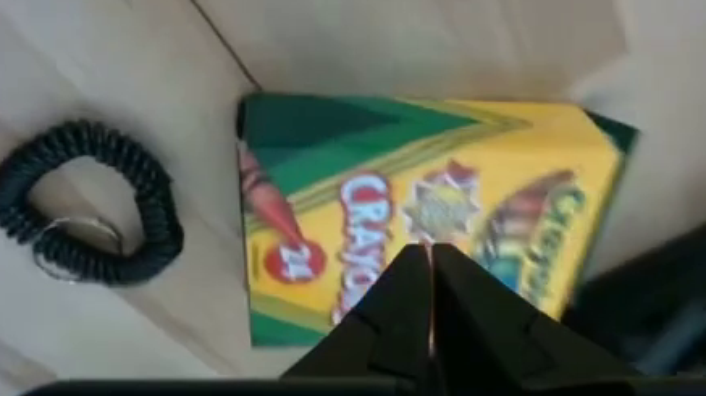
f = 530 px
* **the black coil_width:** 52 mm.
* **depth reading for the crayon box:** 134 mm.
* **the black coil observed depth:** 139 mm.
